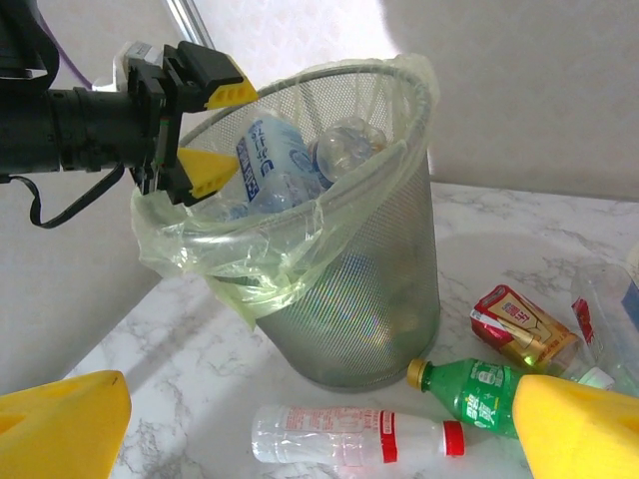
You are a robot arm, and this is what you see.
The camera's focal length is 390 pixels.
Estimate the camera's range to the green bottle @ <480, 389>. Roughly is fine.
About 354mm

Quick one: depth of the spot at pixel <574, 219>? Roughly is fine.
About 533mm

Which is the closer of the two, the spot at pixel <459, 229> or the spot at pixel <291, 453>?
The spot at pixel <291, 453>

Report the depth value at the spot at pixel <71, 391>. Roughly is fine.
About 79mm

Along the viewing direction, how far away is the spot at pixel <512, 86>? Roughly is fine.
About 525mm

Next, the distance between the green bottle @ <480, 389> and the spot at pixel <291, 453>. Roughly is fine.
About 191mm

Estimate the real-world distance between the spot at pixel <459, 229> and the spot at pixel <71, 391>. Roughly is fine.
About 575mm

